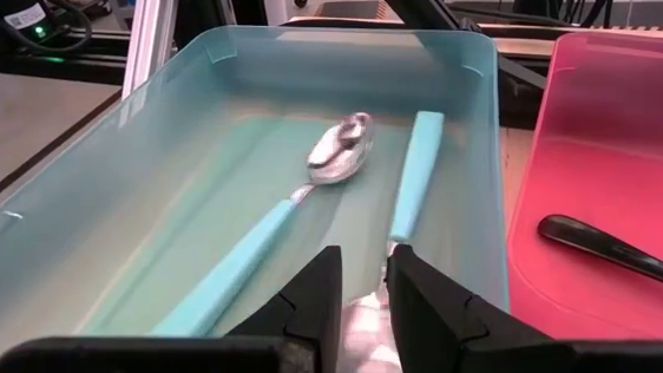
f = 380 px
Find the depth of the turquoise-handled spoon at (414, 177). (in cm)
about 21.0 centimetres
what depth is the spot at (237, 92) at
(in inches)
about 11.4 inches
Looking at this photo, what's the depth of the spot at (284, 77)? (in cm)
about 27.9 centimetres
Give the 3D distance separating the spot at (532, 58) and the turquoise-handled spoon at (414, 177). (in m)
about 0.163 metres
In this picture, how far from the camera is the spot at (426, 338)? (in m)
about 0.078 metres
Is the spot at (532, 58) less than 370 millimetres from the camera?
yes
